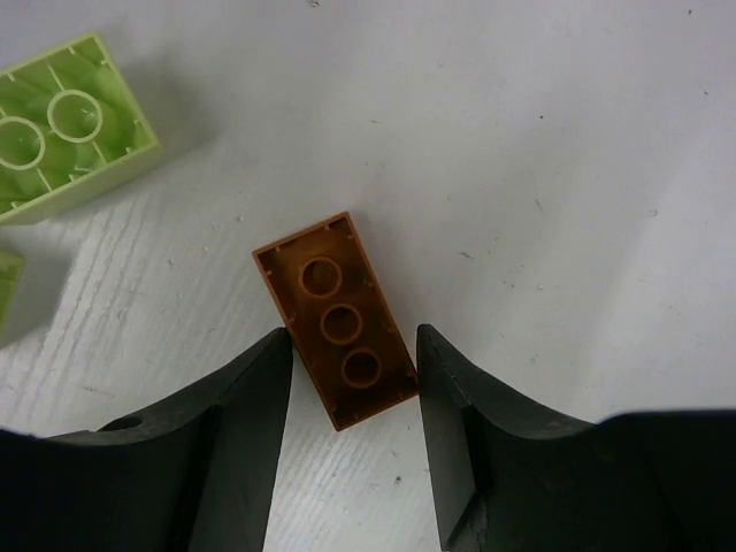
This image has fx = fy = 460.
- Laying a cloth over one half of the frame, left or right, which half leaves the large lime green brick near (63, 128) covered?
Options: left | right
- left
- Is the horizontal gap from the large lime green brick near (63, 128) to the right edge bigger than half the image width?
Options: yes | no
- yes
